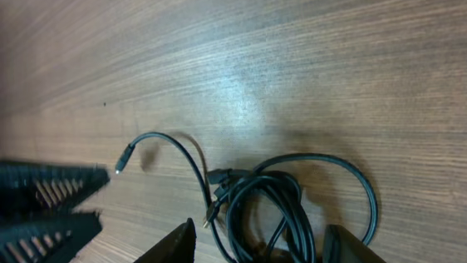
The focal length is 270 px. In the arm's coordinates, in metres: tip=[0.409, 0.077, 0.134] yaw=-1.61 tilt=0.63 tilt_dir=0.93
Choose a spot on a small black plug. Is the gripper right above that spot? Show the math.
Small black plug: at (126, 155)
Spot straight below the gripper: (355, 168)
Gap right in the image ≈ -0.316 m
Gap up in the image ≈ -0.015 m (measured parallel to the ground, though from here the point appears above the landing spot)
Image right, in the arm's axes = (cos(yaw), sin(yaw)) = (cos(-1.61), sin(-1.61)) = (-0.039, -0.999)
Image up, in the arm's axes = (-sin(yaw), cos(yaw)) = (0.999, -0.039)
Move = gap right × image right + gap up × image up = -0.316 × (-0.039, -0.999) + (-0.015) × (0.999, -0.039) = (-0.003, 0.316) m
Goal = tip + move = (0.409, 0.077) + (-0.003, 0.316) = (0.406, 0.393) m
Length of the move = √((-0.003)² + 0.316²) = 0.316 m
Lined up (within 0.02 m)? 0.316 ≥ 0.02, so no
